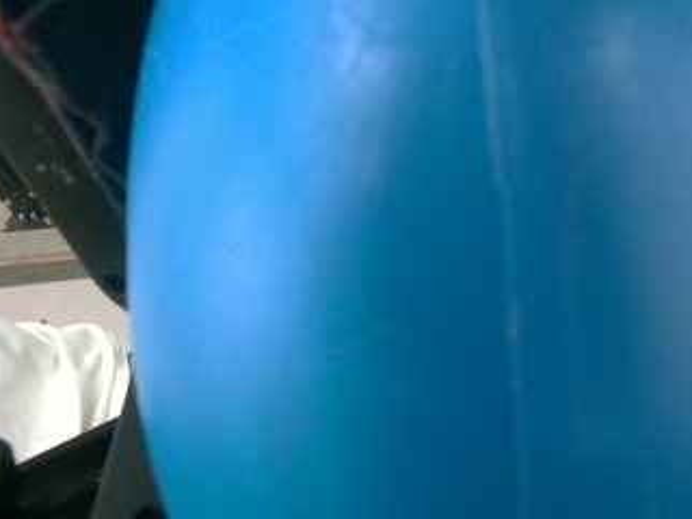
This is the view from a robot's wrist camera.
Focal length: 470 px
Operator: how far point (20, 262) from point (474, 264)
Give it in centimetres.
Robot: About 169.0 centimetres
Operator: I want to know how far point (1, 236) is from the camera. Give it in centimetres.
Robot: About 151.6 centimetres
Operator: If you measured from the camera, would point (122, 468) or point (677, 31) be closer?
Robot: Point (677, 31)
Operator: What's the spatial distance between point (524, 102) and point (122, 468)? Give it in centimetres.
Robot: About 6.3 centimetres
Operator: Give the depth of point (524, 102) relative to the camera. Give it in centimetres.
Robot: About 3.8 centimetres
Operator: How far from the camera would you say point (474, 264) is? Give it in centimetres.
Robot: About 3.9 centimetres
Operator: Could you check which is nearer to the camera, point (241, 213) or point (20, 262)?
Robot: Point (241, 213)
